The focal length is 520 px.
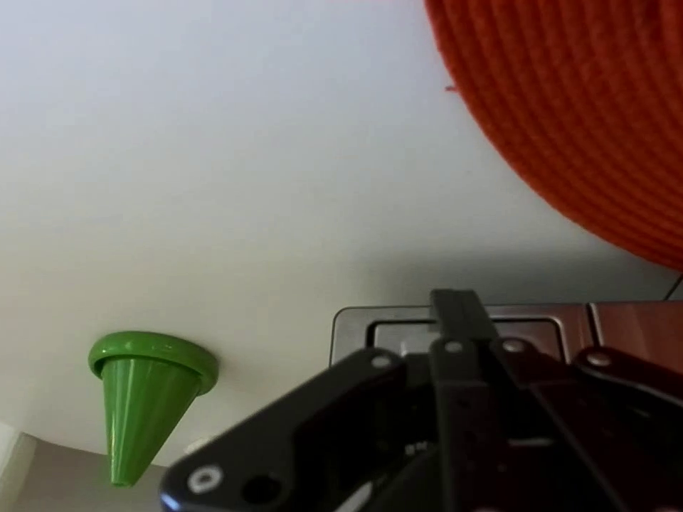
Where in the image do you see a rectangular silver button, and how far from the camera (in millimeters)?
(403, 333), 180 millimeters

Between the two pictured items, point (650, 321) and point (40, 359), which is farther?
point (40, 359)

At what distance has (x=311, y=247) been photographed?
20.5cm

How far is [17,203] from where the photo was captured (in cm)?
19.5

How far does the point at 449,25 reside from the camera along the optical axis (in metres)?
0.12

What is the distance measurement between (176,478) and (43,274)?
0.19 m

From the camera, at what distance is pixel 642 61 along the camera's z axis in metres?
0.13

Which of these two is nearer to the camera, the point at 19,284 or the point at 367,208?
the point at 367,208

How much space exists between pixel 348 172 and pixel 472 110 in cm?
4.5

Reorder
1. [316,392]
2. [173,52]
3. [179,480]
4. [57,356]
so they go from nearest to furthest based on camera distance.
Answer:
[179,480] < [316,392] < [173,52] < [57,356]

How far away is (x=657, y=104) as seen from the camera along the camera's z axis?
13.6 cm

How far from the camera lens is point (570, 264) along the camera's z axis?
0.661ft

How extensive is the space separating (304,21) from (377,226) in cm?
8.1

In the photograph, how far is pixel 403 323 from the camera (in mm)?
182

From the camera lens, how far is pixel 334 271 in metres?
0.22

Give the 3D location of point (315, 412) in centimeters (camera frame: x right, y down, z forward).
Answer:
(-0.5, 3.1, 10.2)

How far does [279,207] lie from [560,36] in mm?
103

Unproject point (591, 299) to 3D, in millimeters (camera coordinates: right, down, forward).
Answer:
(108, 19, 221)
